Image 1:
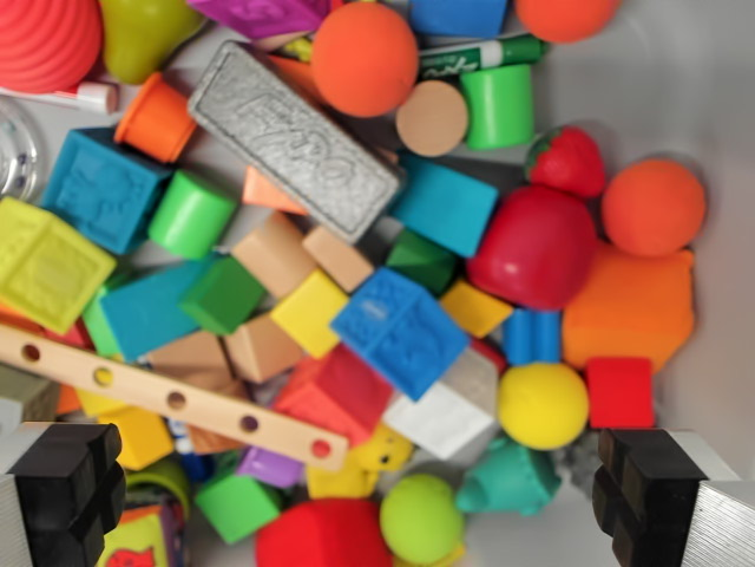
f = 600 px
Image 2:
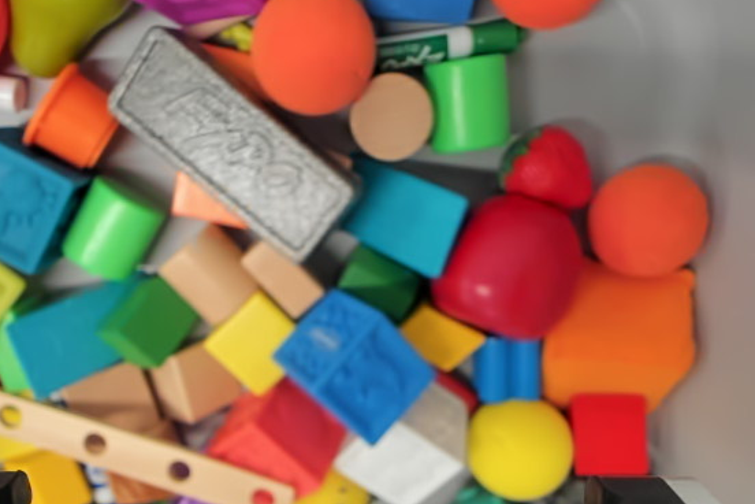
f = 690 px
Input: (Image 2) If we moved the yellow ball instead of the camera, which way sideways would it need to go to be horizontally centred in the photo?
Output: Left.
